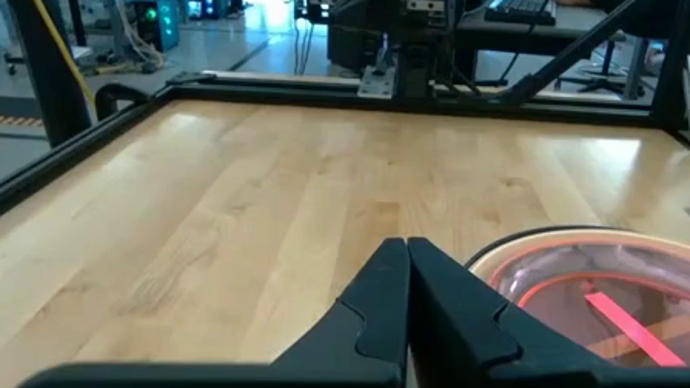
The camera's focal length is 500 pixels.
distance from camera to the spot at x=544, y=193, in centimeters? 50.3 cm.
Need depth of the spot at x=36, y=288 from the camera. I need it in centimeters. 35.6 cm.
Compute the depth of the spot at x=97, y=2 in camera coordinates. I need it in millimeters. 4061 mm.
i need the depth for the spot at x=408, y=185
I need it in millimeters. 513 mm.
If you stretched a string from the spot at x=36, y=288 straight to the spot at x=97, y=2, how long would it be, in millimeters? 4430 mm.
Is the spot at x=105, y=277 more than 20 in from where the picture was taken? Nope.
